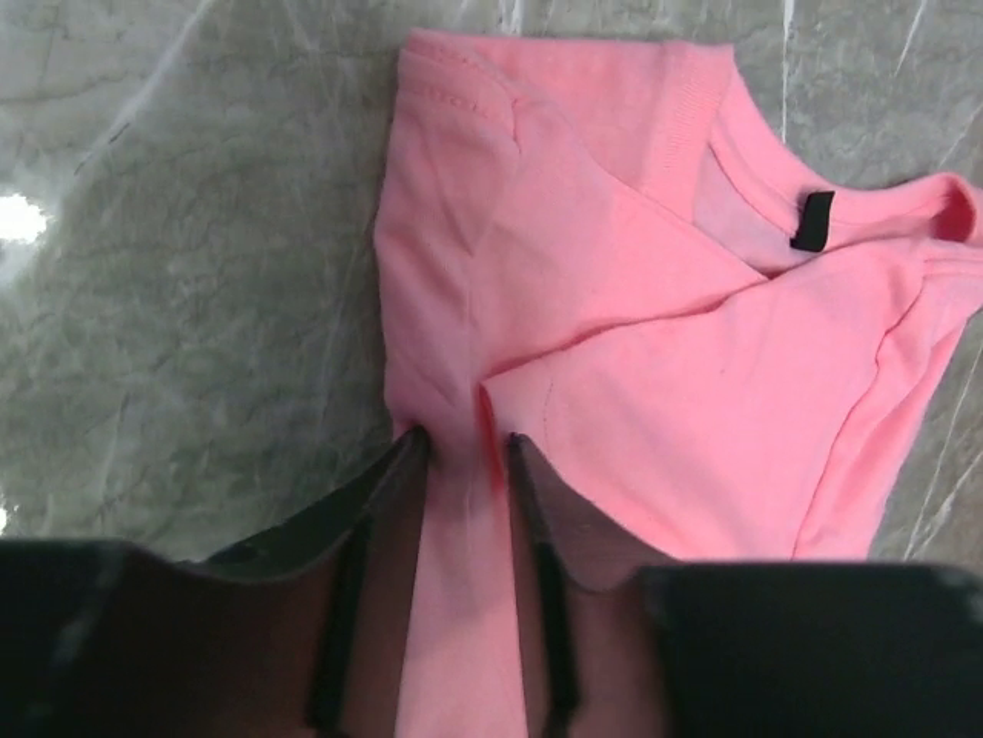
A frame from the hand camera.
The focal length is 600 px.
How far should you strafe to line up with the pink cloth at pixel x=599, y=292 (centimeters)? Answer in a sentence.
I need to move sideways to line up with the pink cloth, and the move is 3.5 centimetres to the right.

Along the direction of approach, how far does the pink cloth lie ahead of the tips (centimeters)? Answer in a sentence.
The forward offset of the pink cloth from the gripper's fingertips along the gripper's pointing direction is 3.8 centimetres.

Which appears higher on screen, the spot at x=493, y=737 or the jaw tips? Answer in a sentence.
In the image, the jaw tips appear higher than the spot at x=493, y=737.

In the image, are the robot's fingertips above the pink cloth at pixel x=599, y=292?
No.

